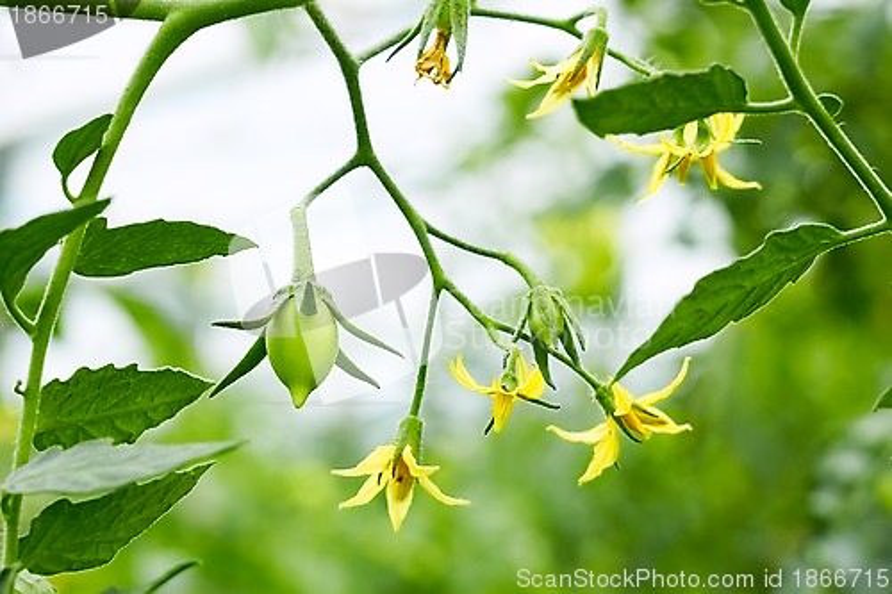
I'd like to know the width of the yellow petal at (603, 453). 0.4 centimetres.
Along whichever side is longest, how long is the small green fruit at (302, 343)? 1.9 centimetres.
How long is the yellow petal at (603, 453) in reality? 1.1 centimetres.
